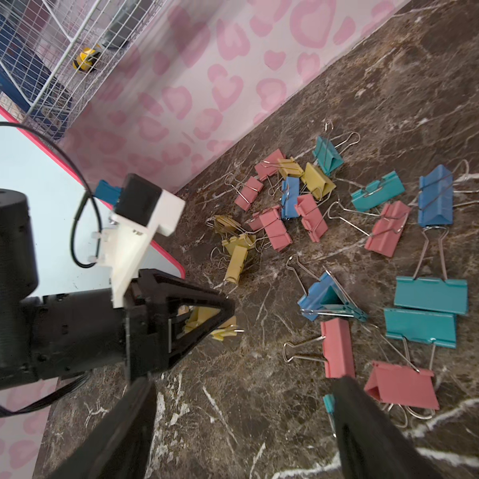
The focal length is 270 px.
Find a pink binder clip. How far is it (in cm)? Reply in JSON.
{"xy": [313, 222], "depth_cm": 32.4}
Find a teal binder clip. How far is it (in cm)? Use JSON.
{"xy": [438, 295], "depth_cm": 22.5}
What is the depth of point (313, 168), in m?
0.366
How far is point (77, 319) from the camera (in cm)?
18.5
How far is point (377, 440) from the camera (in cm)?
6.7
